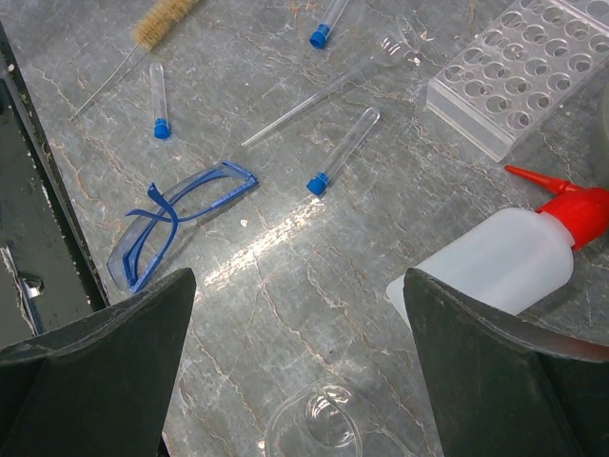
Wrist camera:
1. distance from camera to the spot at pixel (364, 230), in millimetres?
~299 millimetres
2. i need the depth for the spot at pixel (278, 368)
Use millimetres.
~294 millimetres
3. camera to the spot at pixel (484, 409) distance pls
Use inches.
~3.4 inches
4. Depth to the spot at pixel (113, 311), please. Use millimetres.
~100 millimetres
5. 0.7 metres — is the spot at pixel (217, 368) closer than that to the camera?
yes
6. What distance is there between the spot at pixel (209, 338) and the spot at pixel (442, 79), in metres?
~0.275 metres
